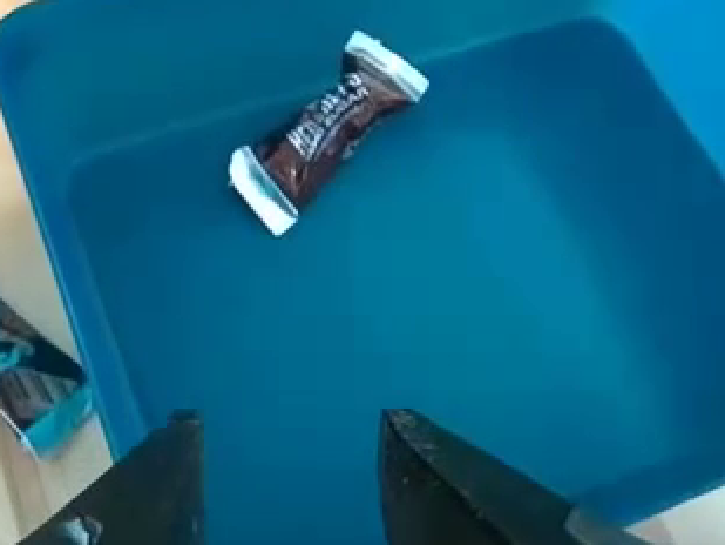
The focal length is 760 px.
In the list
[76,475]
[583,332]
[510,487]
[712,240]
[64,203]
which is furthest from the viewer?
[712,240]

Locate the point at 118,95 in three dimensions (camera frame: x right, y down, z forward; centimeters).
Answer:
(-8.1, -5.9, 24.7)

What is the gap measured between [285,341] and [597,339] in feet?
0.349

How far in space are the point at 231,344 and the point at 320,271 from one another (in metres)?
0.040

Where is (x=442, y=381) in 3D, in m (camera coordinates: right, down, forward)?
(0.025, 0.036, 0.255)

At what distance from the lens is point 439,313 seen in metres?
0.266

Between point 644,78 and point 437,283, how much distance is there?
0.128 meters

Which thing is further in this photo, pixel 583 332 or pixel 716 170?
pixel 716 170

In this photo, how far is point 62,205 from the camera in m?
0.251

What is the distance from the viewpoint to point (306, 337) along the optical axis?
0.827 ft

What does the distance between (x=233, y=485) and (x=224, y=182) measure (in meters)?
0.106

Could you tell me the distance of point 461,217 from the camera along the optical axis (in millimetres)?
283

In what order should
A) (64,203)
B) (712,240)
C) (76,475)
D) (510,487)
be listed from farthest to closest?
(712,240), (64,203), (76,475), (510,487)

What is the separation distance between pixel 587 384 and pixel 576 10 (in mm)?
154

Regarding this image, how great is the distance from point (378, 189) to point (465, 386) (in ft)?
0.252

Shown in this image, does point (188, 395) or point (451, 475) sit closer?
point (451, 475)

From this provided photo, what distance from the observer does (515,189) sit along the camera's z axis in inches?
11.55

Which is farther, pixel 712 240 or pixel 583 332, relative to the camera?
pixel 712 240

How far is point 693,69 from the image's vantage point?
0.312 m

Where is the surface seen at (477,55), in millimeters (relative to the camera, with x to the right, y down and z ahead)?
(43, -84, 315)

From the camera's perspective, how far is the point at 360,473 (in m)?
0.237

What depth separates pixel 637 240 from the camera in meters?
0.294

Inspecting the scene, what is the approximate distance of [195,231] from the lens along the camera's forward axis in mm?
260
